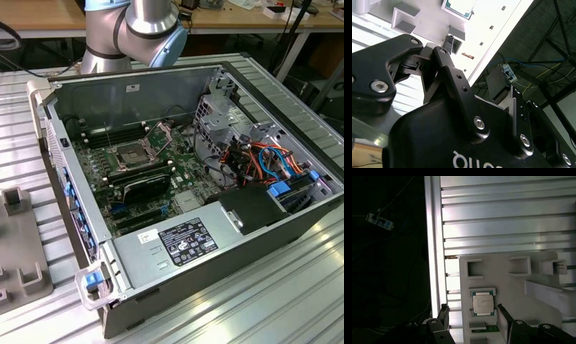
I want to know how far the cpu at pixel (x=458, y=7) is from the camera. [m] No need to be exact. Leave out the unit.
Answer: 0.24
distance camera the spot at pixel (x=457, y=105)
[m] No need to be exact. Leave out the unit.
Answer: 0.08
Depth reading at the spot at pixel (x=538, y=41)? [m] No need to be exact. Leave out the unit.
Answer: 1.14
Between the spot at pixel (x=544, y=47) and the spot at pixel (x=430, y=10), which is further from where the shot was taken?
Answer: spot at pixel (x=544, y=47)
